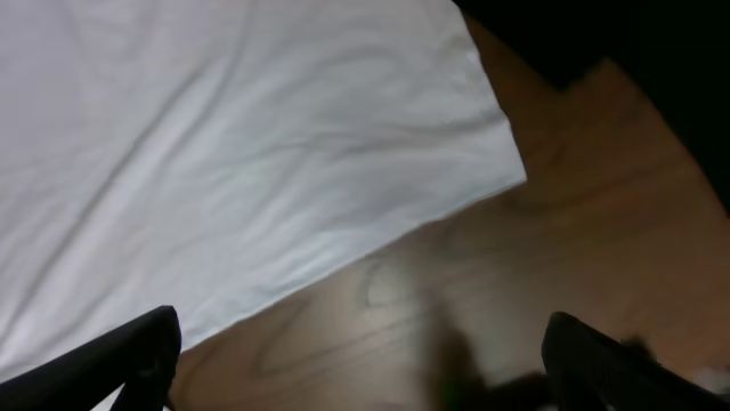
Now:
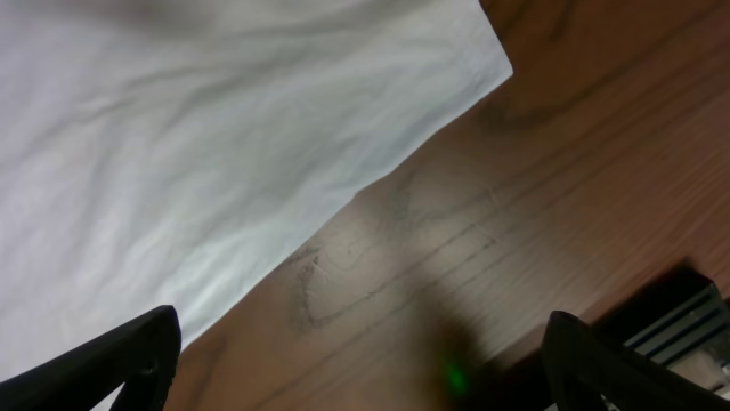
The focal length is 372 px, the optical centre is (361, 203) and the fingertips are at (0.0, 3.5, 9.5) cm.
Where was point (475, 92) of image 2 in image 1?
[500, 183]
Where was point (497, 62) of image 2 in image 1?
[516, 170]
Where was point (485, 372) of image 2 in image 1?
[475, 385]
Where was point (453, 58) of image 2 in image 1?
[490, 162]
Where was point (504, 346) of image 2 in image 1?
[493, 368]
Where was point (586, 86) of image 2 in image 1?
[572, 196]
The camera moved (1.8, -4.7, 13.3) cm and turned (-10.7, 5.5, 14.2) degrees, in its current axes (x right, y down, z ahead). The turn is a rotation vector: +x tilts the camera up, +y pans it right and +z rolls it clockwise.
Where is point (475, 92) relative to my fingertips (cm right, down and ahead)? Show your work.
Match in image 1: (500, 183)
Lens distortion: small, but the point shifts too little to triangulate reliably
Estimated depth ≈ 19.7 cm
Right of the camera = (x - centre x) * depth / focal length = (475 - 361) * 19.7 / 372 = 6.0 cm
Down from the camera = (y - centre y) * depth / focal length = (92 - 203) * 19.7 / 372 = -5.9 cm
From the fingertips = (right, down, depth) - fingertips = (6.0, -5.9, 19.7) - (0.0, 3.5, 9.5) = (6.0, -9.4, 10.2) cm
If I closed now, would that point be between the fingertips? no
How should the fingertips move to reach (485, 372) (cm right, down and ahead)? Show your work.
Match in image 1: (475, 385)
Lens distortion: small
Corrected for the turn = (475, 385) rotated by (10.7, -5.5, -14.2) degrees = (461, 277)
Disparity in y = 277 - 372 = -95 px
Pixels from centre = 277 - 203 = 74 px
Depth = (focal length * move down - pixels from centre * move ahead) / disparity = (372 * (-4.7) - 74 * 13.3) / (-95) = (-1748.4 - 984.2) / (-95) = -2732.6 / (-95) = 28.8 cm
Right of the camera ≈ 9.6 cm
Down from the camera ≈ 13.2 cm
From the fingertips = (right, down, depth) - fingertips = (9.6, 13.2, 28.8) - (0.0, 3.5, 9.5) = (9.6, 9.7, 19.3) cm
If I closed now, would that point be between the fingertips? no
